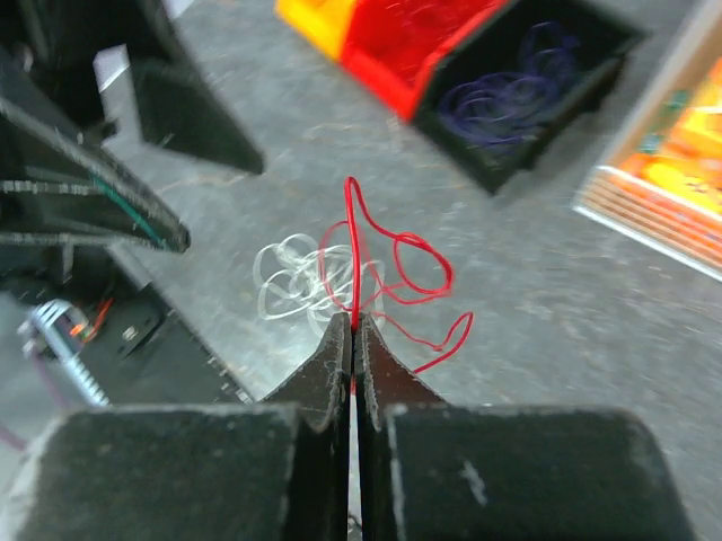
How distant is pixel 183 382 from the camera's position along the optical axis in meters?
0.450

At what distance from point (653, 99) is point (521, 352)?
27.7 centimetres

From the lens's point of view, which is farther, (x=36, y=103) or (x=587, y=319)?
(x=587, y=319)

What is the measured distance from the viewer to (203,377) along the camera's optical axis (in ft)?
1.471

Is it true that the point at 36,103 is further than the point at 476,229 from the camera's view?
No

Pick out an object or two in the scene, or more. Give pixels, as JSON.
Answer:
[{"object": "thin red cable", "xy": [388, 266]}, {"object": "purplish cable", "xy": [513, 96]}]

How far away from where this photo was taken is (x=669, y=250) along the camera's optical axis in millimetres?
387

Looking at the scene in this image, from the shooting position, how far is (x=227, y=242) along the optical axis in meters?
0.489

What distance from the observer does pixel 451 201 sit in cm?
44.6

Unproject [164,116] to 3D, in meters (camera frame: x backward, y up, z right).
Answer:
(-0.232, 0.082, -0.103)

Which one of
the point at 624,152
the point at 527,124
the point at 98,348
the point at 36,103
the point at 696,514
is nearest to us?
the point at 36,103

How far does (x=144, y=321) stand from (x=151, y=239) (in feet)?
1.118

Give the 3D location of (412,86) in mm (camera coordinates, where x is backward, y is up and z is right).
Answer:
(-489, 206, 59)

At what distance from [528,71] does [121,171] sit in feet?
1.407

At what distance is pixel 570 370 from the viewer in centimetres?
37.9

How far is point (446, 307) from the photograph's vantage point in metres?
0.418

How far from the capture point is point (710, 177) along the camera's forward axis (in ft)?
1.108

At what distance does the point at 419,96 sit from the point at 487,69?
8.7 cm
